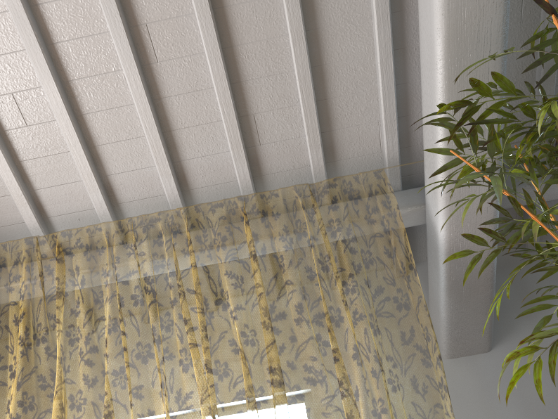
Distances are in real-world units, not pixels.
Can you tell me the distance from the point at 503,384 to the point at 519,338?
304 mm

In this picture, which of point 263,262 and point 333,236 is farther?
point 263,262

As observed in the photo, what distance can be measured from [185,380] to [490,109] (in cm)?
962

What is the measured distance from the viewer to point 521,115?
3.57 meters

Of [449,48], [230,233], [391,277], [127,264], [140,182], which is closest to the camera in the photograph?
[449,48]

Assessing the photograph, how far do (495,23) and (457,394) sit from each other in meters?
2.25

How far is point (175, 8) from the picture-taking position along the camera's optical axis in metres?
3.00

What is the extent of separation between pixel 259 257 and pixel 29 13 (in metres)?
8.67

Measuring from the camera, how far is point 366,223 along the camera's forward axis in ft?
34.2

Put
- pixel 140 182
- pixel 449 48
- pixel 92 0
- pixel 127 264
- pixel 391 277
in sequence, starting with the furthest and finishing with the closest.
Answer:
pixel 127 264
pixel 391 277
pixel 140 182
pixel 92 0
pixel 449 48

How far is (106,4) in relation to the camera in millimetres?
2889

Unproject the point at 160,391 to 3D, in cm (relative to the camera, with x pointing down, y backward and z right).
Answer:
(318, -1088, -207)

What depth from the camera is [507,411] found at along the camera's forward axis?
376 centimetres

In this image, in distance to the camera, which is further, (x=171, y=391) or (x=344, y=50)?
(x=171, y=391)

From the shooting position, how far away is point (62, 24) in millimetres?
2990

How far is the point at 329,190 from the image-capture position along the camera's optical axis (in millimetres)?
10881

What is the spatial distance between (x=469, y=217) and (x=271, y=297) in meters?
8.21

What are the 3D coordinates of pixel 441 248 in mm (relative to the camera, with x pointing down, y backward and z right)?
(207, -3369, 864)

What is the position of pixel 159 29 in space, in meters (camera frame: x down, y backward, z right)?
(-0.90, -3.05, -0.60)

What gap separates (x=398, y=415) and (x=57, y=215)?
7226mm

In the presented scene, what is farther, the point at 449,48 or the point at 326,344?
the point at 326,344

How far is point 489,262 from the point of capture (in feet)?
7.14

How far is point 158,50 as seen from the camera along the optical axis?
312 centimetres
